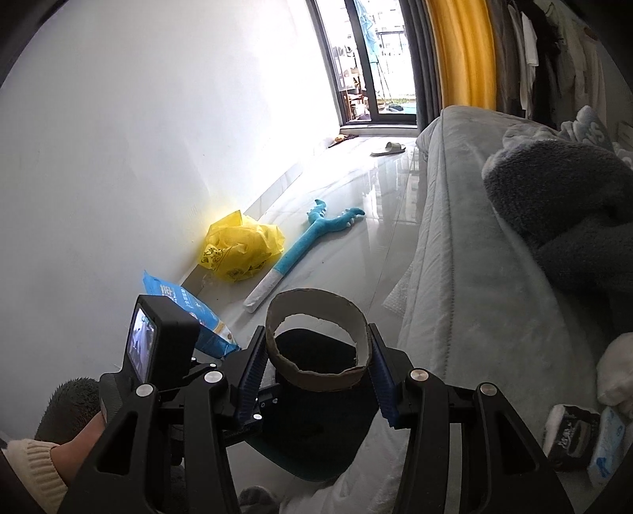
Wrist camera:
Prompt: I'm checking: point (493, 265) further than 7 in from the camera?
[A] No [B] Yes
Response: B

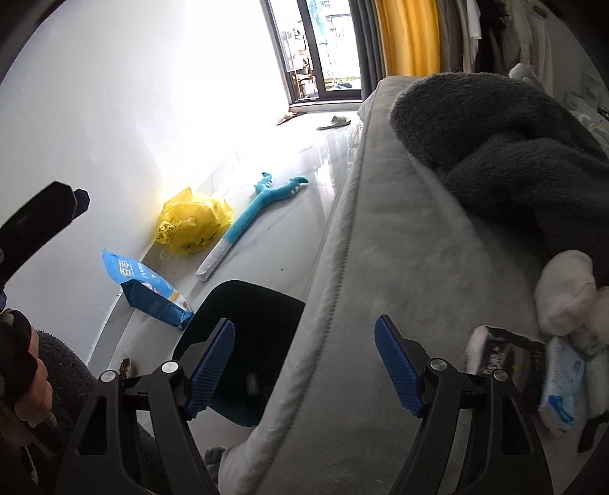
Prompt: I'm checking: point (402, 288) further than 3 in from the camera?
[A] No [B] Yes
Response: B

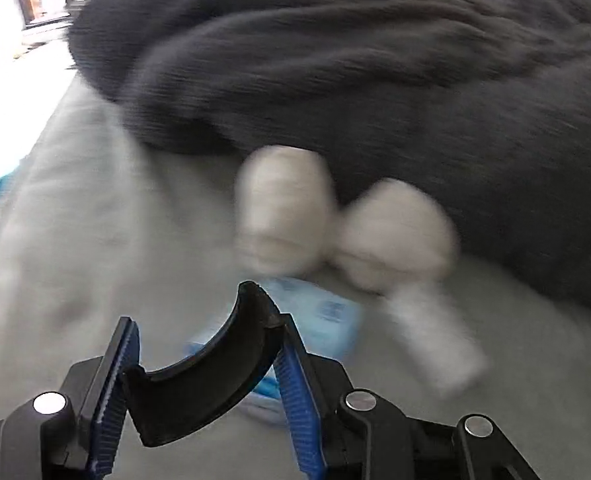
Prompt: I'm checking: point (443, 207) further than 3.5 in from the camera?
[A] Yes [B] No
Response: A

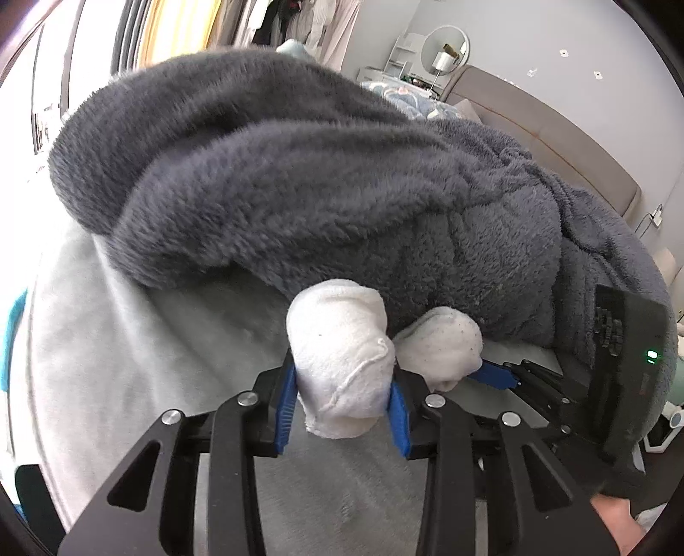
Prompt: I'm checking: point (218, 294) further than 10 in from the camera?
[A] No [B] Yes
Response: A

